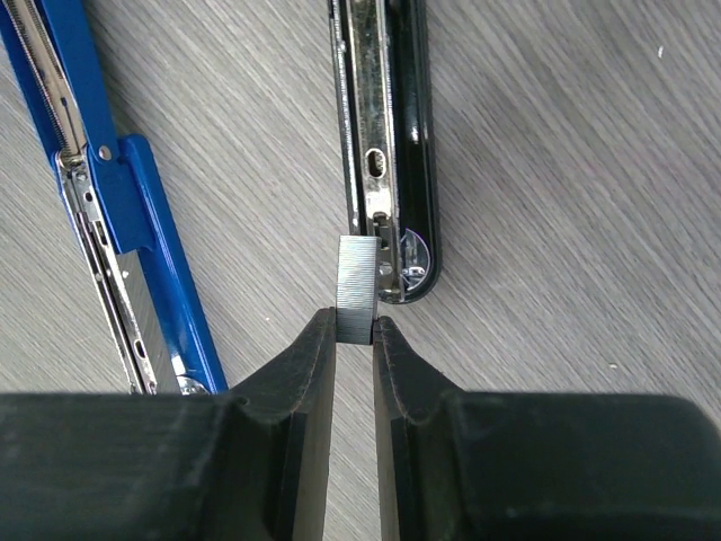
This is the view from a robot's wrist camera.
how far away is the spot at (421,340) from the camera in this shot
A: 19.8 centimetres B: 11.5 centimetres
A
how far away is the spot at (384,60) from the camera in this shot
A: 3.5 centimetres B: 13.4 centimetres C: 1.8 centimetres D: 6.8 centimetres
B
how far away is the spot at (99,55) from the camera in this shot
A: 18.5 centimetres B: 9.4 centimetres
A
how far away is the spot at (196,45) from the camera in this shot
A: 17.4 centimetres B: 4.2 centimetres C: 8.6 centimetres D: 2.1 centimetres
A
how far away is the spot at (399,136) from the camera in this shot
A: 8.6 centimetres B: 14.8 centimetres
B
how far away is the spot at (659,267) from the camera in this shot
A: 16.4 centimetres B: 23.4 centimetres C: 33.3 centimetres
A
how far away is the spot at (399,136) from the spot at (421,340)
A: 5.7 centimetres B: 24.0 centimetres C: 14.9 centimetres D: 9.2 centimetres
D
